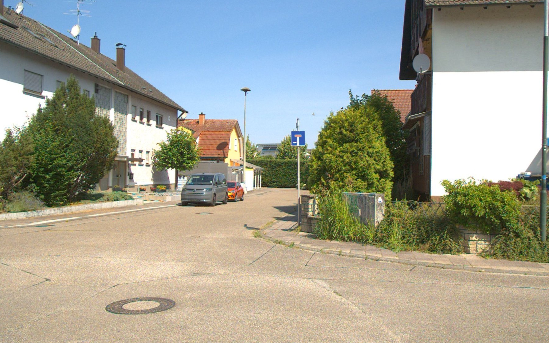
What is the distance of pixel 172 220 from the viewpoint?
60.1 feet

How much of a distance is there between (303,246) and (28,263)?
556 cm

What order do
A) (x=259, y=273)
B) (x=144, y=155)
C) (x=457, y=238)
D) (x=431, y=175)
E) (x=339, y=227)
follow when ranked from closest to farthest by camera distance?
1. (x=259, y=273)
2. (x=457, y=238)
3. (x=339, y=227)
4. (x=431, y=175)
5. (x=144, y=155)

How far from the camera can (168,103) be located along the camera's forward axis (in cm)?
3788

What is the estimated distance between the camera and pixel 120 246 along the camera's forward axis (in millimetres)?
10768

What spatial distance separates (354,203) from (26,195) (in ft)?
41.6

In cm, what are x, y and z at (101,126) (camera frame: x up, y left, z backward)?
(188, 751, -2164)

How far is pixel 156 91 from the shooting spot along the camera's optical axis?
40996mm

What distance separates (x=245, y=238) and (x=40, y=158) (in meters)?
10.5

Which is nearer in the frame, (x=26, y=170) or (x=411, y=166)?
(x=26, y=170)

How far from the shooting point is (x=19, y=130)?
21.7 m

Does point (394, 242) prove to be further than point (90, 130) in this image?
No

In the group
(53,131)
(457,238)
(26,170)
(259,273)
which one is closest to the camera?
(259,273)

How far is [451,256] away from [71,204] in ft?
56.1

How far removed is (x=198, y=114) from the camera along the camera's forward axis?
62.4 metres

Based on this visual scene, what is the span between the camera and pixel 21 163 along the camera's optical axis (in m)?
17.7

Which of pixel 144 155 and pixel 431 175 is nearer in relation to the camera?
pixel 431 175

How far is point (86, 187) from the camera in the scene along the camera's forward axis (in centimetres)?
2345

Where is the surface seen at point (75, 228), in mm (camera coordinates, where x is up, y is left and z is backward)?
(-1600, 5846, -14673)

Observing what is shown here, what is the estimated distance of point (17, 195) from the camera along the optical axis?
17679 millimetres

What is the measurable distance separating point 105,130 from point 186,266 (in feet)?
49.1

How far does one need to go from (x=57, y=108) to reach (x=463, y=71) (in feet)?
53.3

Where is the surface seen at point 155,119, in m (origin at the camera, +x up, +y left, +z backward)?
(3.67, 8.86, -37.10)
